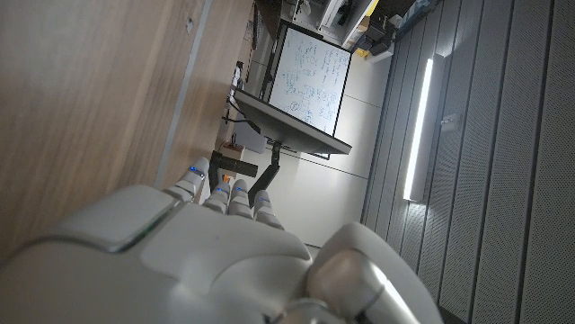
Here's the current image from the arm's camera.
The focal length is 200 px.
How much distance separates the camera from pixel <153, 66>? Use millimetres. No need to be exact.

183

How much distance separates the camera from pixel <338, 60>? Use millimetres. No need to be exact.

2114

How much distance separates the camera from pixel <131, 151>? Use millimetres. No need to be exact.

182

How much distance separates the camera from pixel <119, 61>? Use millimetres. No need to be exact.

143

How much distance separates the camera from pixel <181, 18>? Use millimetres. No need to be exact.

209

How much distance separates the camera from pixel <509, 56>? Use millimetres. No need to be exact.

1296

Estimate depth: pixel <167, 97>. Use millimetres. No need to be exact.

222

